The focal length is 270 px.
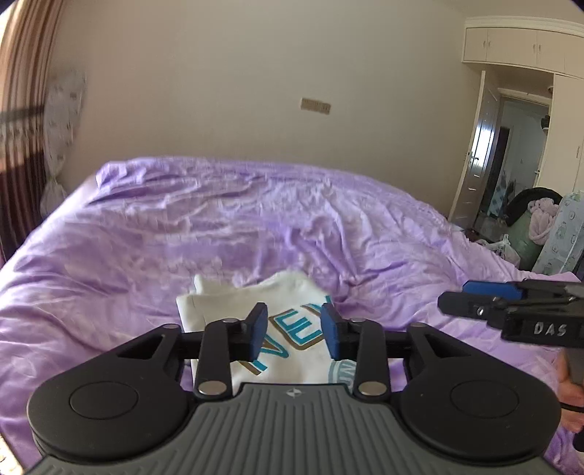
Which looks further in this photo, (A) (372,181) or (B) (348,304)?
(A) (372,181)

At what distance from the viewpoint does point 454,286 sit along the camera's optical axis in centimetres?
56.0

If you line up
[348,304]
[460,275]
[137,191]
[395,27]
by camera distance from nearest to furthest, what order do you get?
[348,304]
[460,275]
[137,191]
[395,27]

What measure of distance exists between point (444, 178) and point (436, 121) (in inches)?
26.57

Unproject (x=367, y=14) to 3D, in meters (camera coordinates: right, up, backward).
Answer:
(0.666, 2.052, -1.727)

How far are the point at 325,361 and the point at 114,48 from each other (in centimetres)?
225.9

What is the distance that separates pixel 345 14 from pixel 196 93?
4.761ft

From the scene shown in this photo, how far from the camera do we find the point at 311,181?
1.28m

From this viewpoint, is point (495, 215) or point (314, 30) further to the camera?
point (495, 215)

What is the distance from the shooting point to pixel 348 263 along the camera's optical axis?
0.67 metres

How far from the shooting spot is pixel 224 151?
77.20 inches

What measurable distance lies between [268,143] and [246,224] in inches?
59.74

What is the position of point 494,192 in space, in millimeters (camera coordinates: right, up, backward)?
(3895, 981, -4136)

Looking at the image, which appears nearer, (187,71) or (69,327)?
(69,327)

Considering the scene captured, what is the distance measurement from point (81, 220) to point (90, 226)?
43 millimetres

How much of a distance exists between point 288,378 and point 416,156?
107.38 inches

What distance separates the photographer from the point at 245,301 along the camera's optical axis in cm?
45.2

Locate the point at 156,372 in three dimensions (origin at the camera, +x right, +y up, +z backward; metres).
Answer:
(-0.038, -0.035, -0.062)

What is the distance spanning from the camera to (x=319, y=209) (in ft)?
3.19

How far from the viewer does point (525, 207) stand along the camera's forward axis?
5.094 ft

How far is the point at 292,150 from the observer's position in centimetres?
213.9

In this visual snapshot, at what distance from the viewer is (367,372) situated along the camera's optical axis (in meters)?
0.07

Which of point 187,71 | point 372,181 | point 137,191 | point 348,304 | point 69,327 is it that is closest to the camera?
point 69,327
